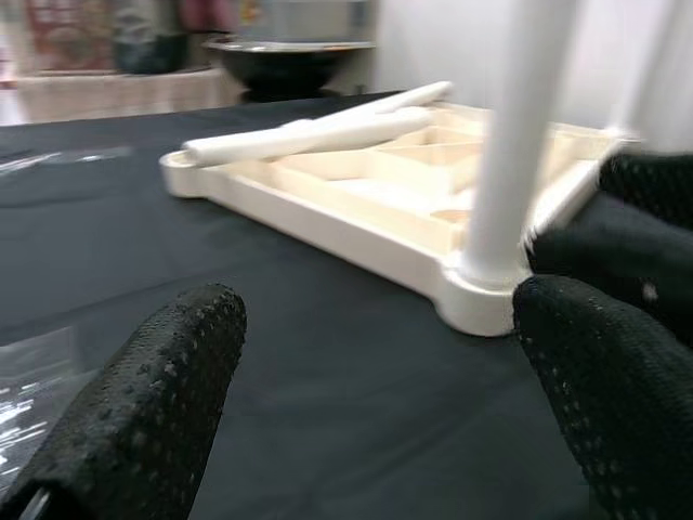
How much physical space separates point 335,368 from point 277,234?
0.561ft

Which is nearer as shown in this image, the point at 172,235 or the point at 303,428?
the point at 303,428

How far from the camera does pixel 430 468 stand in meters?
0.198

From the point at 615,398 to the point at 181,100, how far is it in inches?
49.58

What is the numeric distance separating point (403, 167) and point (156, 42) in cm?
90.9

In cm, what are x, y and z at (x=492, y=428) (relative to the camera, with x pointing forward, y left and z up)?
(21.8, -6.9, -8.5)

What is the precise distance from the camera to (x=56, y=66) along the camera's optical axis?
1.006 meters

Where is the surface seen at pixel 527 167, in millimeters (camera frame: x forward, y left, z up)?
(240, -96, 49)

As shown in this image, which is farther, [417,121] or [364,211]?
[417,121]

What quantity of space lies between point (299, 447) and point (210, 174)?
29.9 centimetres

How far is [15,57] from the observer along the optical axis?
96.9cm

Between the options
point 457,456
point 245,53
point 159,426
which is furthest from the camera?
point 245,53

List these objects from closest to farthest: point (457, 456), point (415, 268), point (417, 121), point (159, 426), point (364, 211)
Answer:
point (159, 426)
point (457, 456)
point (415, 268)
point (364, 211)
point (417, 121)

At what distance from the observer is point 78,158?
1.726 feet

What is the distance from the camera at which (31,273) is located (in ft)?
1.035

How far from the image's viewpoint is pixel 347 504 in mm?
181

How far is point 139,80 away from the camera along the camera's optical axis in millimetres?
1074

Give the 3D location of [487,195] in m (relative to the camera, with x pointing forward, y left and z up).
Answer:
(0.254, -0.078, 0.036)

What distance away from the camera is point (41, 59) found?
98.8cm

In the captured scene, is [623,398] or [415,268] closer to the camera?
[623,398]

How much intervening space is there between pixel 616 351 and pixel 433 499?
5.72 inches

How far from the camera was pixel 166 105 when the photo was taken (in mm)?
1135

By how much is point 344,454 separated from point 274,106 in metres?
0.727
